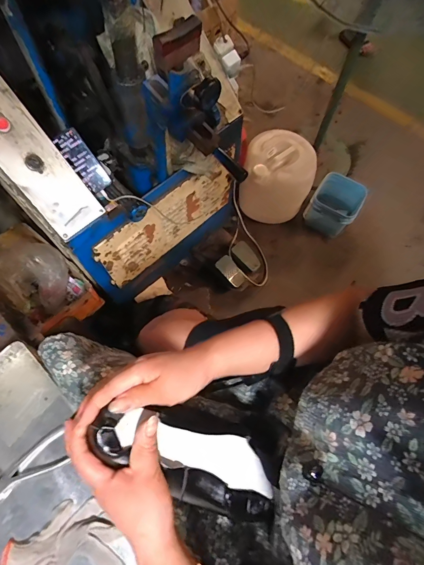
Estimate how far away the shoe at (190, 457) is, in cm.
38.2
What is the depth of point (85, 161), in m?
0.81
